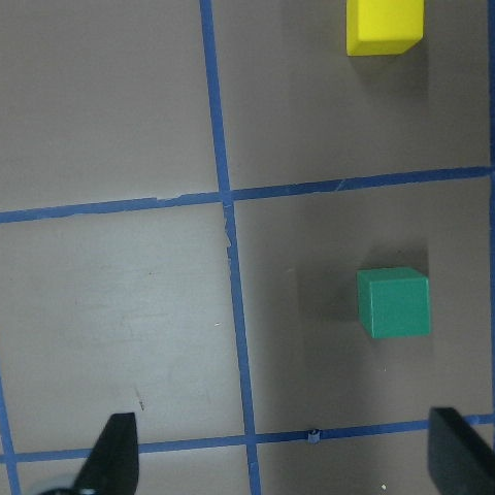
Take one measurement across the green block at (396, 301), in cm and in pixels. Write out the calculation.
Physical size ~ 5.8 cm
Endpoints: (359, 304), (429, 300)
Size in pixels = sqrt((429 - 359)**2 + (304 - 300)**2) = 70 px
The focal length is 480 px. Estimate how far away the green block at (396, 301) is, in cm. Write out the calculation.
Depth = focal length * physical size / size in pixels = 480 * 5.8 / 70 = 39.8 cm
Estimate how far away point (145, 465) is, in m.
0.474
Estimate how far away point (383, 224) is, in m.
0.435
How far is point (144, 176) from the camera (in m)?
0.431
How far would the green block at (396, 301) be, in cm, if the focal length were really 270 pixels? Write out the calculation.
Depth = focal length * physical size / size in pixels = 270 * 5.8 / 70 = 22.4 cm
